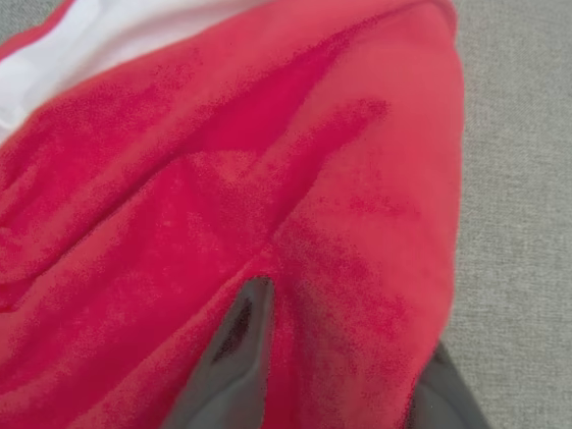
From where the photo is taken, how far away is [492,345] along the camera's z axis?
0.656ft

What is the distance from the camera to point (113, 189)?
0.127 meters

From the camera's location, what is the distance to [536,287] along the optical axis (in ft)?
0.691

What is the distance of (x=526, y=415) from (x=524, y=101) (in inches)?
5.37

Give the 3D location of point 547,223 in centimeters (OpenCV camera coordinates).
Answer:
(11.5, 0.4, 21.8)

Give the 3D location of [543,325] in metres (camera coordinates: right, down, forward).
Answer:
(0.108, 0.047, 0.208)

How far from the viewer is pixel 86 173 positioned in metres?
0.130

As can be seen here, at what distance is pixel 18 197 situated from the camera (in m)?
0.127

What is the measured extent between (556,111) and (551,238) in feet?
0.202

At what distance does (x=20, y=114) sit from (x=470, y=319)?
171 millimetres

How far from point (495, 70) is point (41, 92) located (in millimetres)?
186

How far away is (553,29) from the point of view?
0.236 meters

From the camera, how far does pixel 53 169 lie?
13.0cm

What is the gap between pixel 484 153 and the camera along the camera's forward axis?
216mm

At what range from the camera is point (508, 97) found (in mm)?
225

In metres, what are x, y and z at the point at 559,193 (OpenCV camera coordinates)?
(0.124, -0.010, 0.223)
